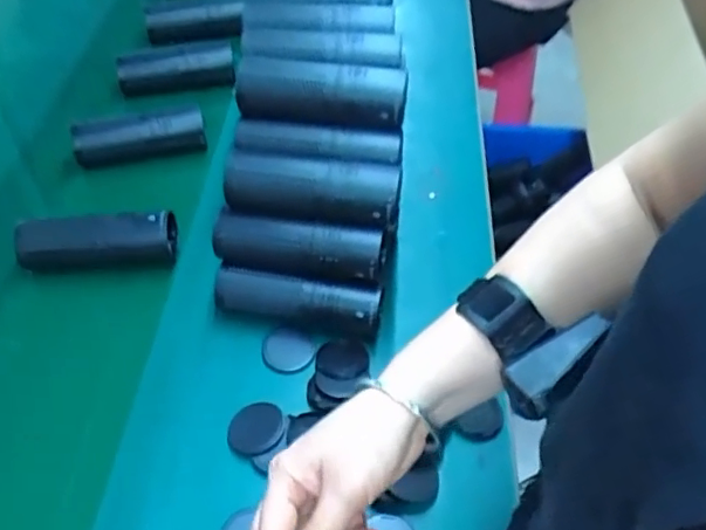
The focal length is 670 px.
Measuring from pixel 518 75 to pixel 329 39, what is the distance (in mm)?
1418

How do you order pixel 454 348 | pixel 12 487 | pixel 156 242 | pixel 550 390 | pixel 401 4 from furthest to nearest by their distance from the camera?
1. pixel 401 4
2. pixel 156 242
3. pixel 12 487
4. pixel 454 348
5. pixel 550 390

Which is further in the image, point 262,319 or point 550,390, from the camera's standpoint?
point 262,319

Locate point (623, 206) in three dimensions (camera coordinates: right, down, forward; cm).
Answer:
(15.7, -3.4, 39.1)

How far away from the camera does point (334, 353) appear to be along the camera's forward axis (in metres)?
0.65

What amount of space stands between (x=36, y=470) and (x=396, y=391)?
1.327 ft

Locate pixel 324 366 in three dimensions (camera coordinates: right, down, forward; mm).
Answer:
(-27, 97, 635)

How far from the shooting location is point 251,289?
2.185 feet

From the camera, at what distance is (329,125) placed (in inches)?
25.53

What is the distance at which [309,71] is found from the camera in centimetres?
63.9

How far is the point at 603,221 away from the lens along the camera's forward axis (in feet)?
1.29

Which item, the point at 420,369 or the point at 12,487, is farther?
the point at 12,487

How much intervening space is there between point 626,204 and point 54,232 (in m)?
0.56

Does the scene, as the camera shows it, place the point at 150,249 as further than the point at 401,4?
No

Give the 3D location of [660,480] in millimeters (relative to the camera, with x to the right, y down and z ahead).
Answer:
(93, 65, 203)

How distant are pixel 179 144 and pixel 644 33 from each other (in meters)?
1.06

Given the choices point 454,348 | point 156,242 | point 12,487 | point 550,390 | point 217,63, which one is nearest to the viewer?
point 550,390

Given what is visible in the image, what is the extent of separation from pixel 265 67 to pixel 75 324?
1.086 feet

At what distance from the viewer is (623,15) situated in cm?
140.2

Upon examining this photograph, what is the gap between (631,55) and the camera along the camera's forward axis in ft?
4.67

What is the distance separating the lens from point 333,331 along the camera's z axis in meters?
0.66

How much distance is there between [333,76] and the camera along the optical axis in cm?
64.1

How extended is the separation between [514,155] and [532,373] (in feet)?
4.02
